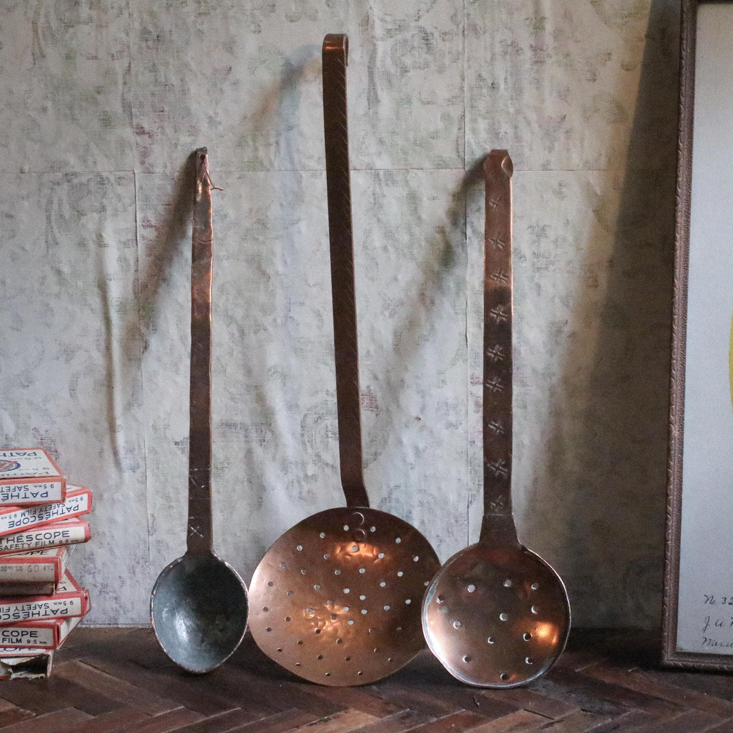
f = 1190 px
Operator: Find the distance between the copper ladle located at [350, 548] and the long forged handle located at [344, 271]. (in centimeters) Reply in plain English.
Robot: A straight line from the copper ladle located at [350, 548] to the long forged handle located at [344, 271] would be 22cm long.
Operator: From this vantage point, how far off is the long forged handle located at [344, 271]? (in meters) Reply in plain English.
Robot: The distance from the camera to the long forged handle located at [344, 271] is 0.94m.
